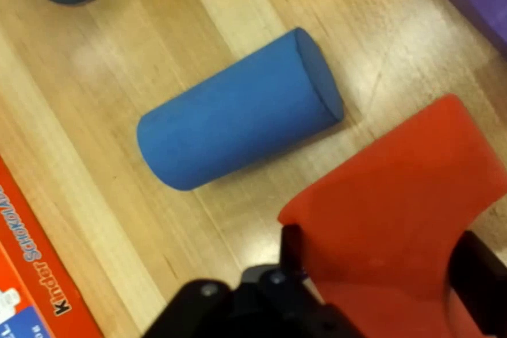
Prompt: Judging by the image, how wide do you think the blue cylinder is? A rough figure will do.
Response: For the blue cylinder, the width is 4 cm.

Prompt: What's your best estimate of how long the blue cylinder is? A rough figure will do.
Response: At its longest, the blue cylinder measures roughly 8 cm.

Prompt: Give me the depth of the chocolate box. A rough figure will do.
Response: From the viewpoint of this photo, the chocolate box is 22 cm away.

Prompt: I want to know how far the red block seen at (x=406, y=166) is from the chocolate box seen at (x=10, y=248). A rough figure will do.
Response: The chocolate box lies at a distance from the red block of about 20 cm.

